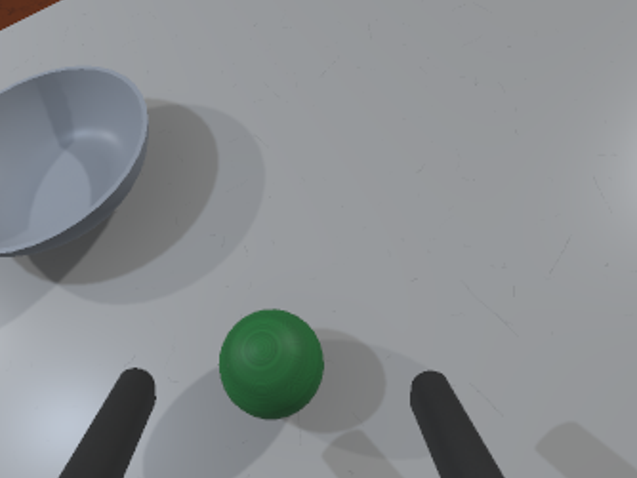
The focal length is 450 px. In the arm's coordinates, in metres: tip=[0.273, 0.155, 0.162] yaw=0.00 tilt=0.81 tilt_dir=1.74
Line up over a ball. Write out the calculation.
Ball: pixel (271, 364)
Where the gripper would land if it went straight down: (308, 420)
Offset right in the image ≈ -0.008 m
Offset up in the image ≈ 0.013 m
Image right, in the arm's axes = (cos(yaw), sin(yaw)) = (cos(0.00), sin(0.00)) = (1.000, 0.000)
Image up, in the arm's axes = (-sin(yaw), cos(yaw)) = (0.000, 1.000)
Move = offset right * image right + offset up * image up = -0.008 * (1.000, 0.000) + 0.013 * (0.000, 1.000) = (-0.008, 0.013) m
Goal = tip + move = (0.273, 0.155) + (-0.008, 0.013) = (0.265, 0.168) m
Distance to move = sqrt((-0.008)^2 + 0.013^2) = 0.015 m
Lined up already (within 0.02 m)? 0.015 < 0.02, so yes
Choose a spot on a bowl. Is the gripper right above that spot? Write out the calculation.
Bowl: pixel (37, 164)
Where the gripper would land if it went straight down: (308, 420)
Offset right in the image ≈ -0.176 m
Offset up in the image ≈ 0.156 m
Image right, in the arm's axes = (cos(yaw), sin(yaw)) = (cos(0.00), sin(0.00)) = (1.000, 0.000)
Image up, in the arm's axes = (-sin(yaw), cos(yaw)) = (0.000, 1.000)
Move = offset right * image right + offset up * image up = -0.176 * (1.000, 0.000) + 0.156 * (0.000, 1.000) = (-0.176, 0.156) m
Goal = tip + move = (0.273, 0.155) + (-0.176, 0.156) = (0.097, 0.311) m
Distance to move = sqrt((-0.176)^2 + 0.156^2) = 0.235 m
Lined up (within 0.02 m)? 0.235 >= 0.02, so no
